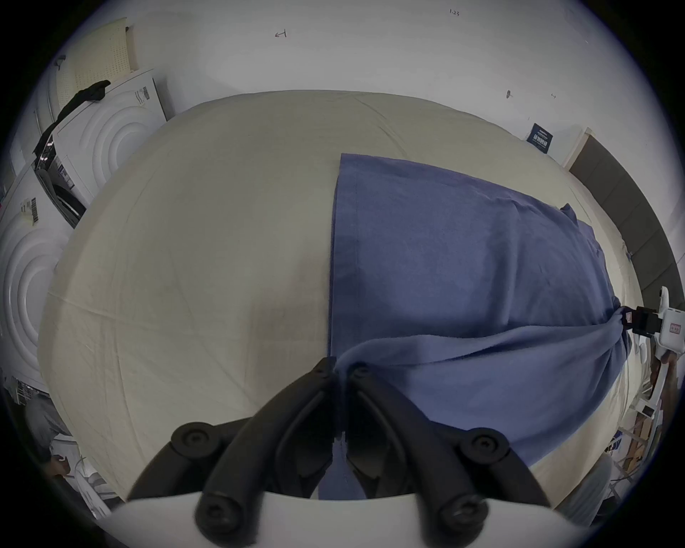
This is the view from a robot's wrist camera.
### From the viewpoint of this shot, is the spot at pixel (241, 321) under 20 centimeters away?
yep

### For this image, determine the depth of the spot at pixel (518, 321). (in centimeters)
13.8 centimeters

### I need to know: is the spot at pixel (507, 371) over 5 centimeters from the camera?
yep

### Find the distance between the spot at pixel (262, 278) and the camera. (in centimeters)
15.1 centimeters

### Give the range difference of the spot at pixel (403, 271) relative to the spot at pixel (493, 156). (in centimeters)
-15.6 centimeters

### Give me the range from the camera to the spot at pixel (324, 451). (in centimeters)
7.3 centimeters

